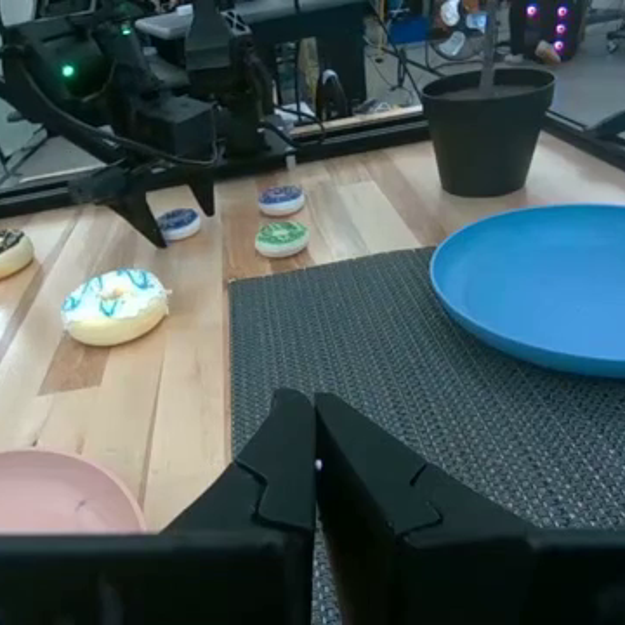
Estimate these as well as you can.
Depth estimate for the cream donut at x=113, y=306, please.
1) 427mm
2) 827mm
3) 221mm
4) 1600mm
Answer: 1) 427mm
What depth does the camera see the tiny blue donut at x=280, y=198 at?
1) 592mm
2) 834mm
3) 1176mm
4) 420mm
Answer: 1) 592mm
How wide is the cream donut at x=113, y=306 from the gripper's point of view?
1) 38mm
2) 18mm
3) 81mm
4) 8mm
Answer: 3) 81mm
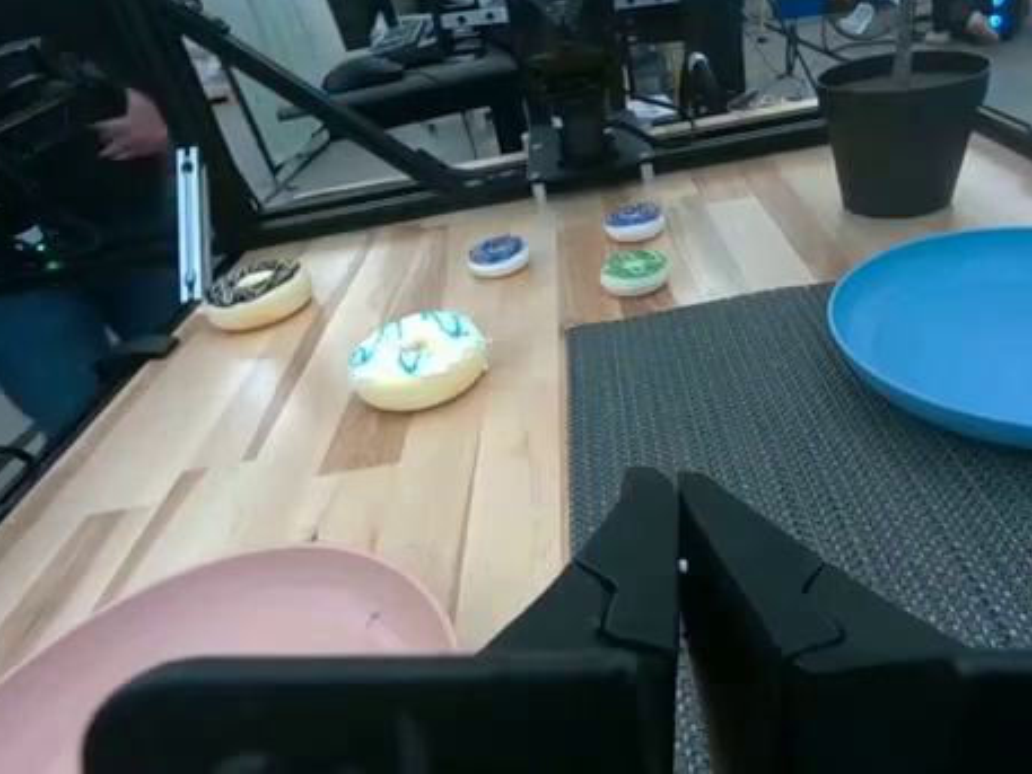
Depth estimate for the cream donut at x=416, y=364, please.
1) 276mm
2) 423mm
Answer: 2) 423mm
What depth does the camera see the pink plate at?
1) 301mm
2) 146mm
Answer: 1) 301mm
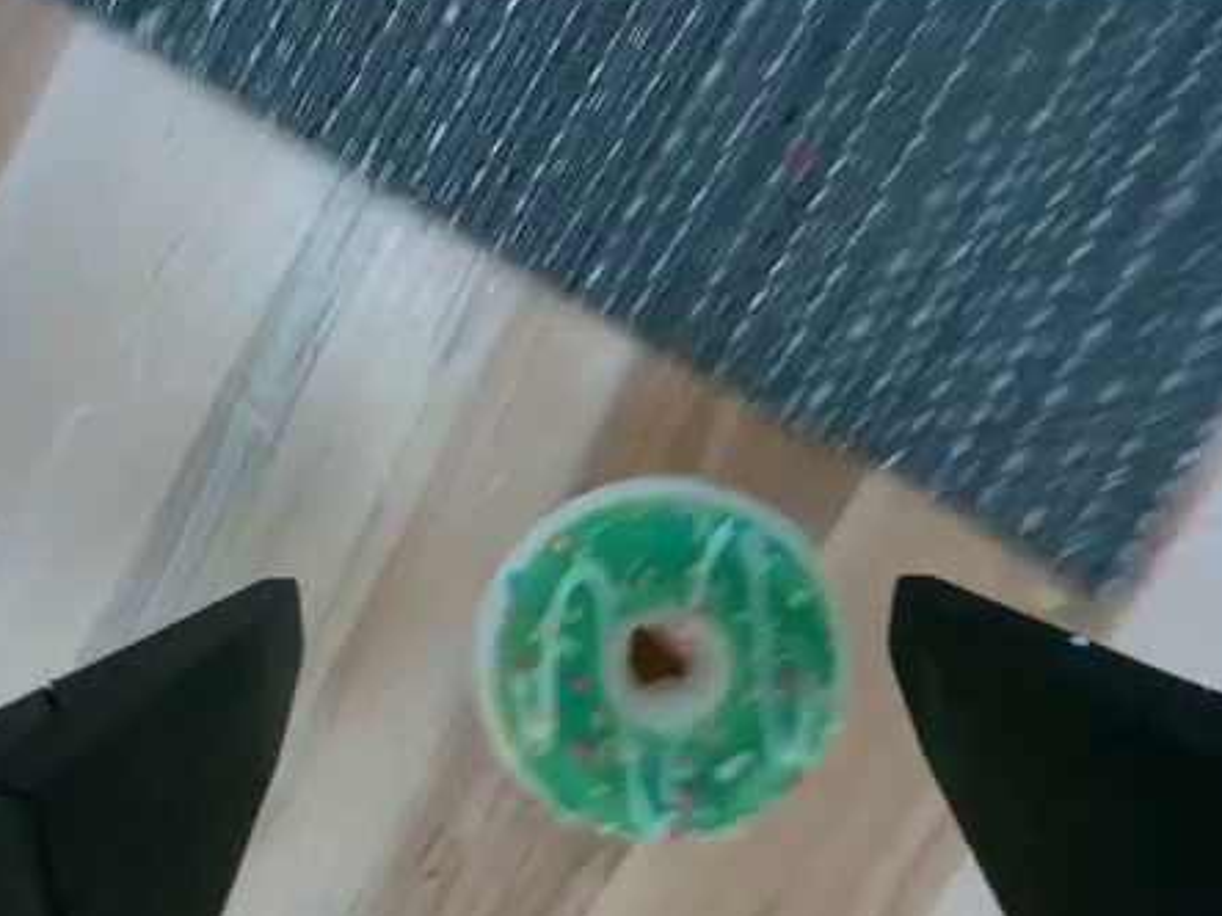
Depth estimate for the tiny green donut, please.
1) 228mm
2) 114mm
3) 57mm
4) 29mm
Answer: 2) 114mm
